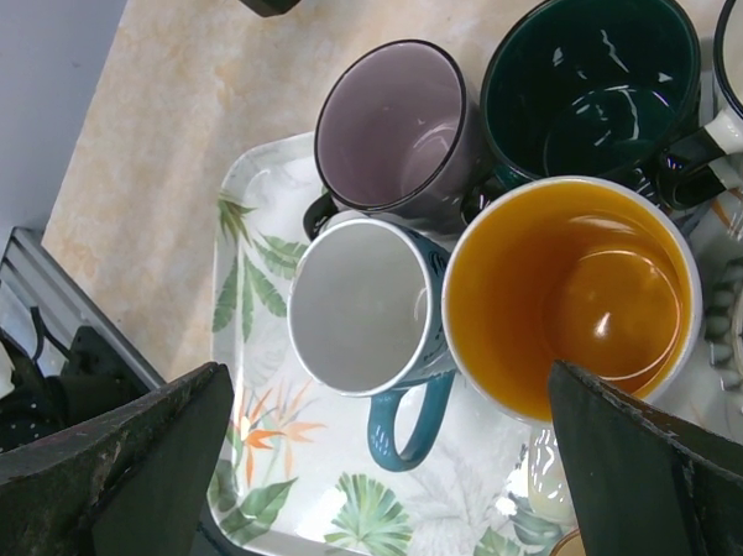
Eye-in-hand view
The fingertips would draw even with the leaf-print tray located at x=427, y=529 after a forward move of 1.0 in.
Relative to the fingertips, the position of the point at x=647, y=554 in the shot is lower.
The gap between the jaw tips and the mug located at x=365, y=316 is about 5.1 in.
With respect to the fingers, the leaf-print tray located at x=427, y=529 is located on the right.
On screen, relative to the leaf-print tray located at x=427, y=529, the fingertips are higher.
